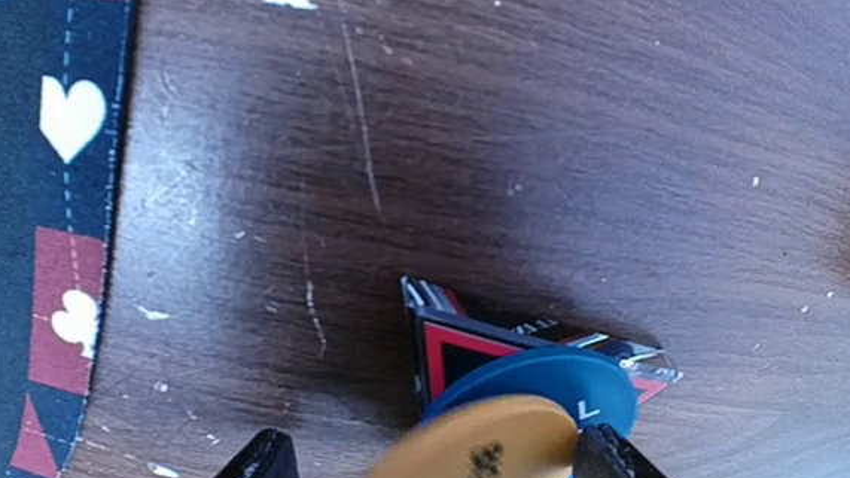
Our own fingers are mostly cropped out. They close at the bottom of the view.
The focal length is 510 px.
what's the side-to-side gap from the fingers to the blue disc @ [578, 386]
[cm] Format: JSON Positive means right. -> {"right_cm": 2.7}
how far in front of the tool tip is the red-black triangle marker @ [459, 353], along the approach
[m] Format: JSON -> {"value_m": 0.005}
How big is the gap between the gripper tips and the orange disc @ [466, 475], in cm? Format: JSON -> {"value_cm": 1.3}
